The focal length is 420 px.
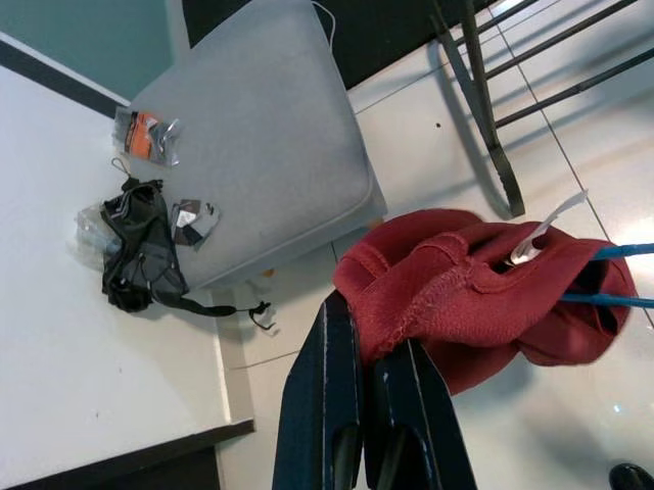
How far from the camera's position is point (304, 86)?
79.7 centimetres

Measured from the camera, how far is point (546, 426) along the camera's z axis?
81.3 cm

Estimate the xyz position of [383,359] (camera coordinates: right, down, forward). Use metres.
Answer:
(0.010, 0.021, 0.076)

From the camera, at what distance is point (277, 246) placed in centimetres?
78.6

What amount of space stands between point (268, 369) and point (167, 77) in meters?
0.805

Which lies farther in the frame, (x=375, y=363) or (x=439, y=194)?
(x=439, y=194)

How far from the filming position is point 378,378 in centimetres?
7.4

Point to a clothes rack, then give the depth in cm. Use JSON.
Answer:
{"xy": [489, 121], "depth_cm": 73.2}

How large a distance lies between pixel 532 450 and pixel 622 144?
2.118ft

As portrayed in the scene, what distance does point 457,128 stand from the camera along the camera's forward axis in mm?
1010

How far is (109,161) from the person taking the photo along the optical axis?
1.024 metres

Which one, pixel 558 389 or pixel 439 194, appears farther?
pixel 439 194

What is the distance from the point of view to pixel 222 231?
32.29 inches

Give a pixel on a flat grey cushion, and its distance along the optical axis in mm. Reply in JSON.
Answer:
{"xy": [255, 142], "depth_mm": 817}

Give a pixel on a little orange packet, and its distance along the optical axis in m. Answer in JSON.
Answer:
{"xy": [143, 132], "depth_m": 0.963}

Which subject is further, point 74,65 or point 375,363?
point 74,65

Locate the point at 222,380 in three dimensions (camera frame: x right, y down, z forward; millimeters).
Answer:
(-277, 365, 1101)

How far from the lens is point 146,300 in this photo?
2.992 ft

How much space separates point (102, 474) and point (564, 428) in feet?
2.893

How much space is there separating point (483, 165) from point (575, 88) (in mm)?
241
